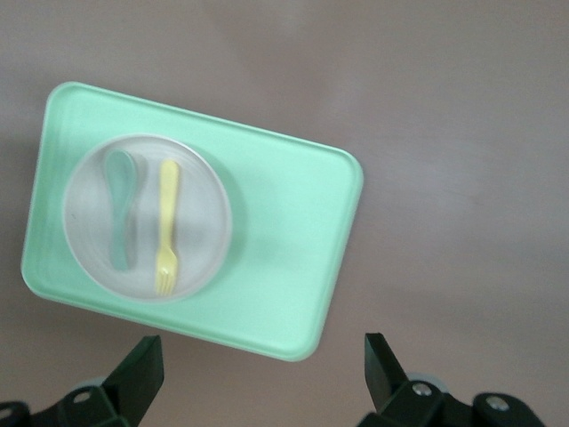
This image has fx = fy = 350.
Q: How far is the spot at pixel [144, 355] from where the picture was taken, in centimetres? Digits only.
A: 13.1
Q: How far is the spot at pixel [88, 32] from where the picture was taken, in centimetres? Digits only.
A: 40.2
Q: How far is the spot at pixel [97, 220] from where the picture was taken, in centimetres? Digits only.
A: 41.9
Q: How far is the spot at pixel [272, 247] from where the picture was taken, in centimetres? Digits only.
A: 42.2
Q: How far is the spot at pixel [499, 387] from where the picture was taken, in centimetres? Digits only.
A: 43.4
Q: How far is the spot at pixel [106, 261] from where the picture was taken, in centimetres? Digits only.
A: 42.7
